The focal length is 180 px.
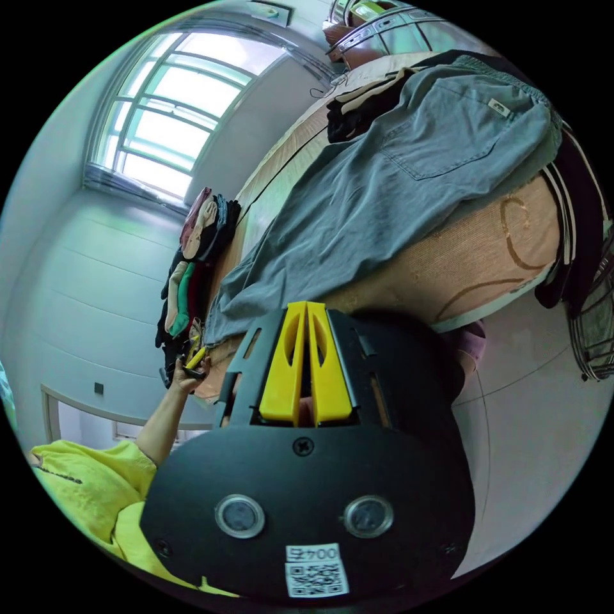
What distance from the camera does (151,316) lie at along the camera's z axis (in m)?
1.57

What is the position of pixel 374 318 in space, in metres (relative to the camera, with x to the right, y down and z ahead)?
(0.088, 0.007, 0.234)

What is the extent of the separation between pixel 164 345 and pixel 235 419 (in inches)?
57.89

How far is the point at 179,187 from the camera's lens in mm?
1794

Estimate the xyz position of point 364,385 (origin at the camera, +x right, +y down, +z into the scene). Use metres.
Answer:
(0.022, 0.030, 0.067)

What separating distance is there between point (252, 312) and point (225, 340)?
0.20m

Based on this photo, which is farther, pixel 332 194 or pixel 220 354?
pixel 220 354

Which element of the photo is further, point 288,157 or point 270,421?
point 288,157

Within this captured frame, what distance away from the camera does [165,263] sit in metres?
1.83

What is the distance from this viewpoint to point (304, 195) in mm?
370

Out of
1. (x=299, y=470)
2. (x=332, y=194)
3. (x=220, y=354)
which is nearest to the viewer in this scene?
(x=299, y=470)

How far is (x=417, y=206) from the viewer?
16.2cm

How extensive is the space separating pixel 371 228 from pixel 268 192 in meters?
0.72

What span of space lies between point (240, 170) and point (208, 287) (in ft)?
5.88

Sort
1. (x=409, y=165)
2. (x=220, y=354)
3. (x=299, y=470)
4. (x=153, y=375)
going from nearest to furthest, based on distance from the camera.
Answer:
(x=299, y=470), (x=409, y=165), (x=220, y=354), (x=153, y=375)

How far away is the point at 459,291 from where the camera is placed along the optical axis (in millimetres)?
183

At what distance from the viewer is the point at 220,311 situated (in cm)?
55.3

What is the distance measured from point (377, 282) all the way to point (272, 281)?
0.24 meters

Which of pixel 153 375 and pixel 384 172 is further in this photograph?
pixel 153 375

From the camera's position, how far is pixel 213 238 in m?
0.93

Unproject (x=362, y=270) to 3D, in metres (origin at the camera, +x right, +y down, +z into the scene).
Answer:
(0.064, -0.050, 0.206)

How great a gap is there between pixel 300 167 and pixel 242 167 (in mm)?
1929

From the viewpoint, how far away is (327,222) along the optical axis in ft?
0.98
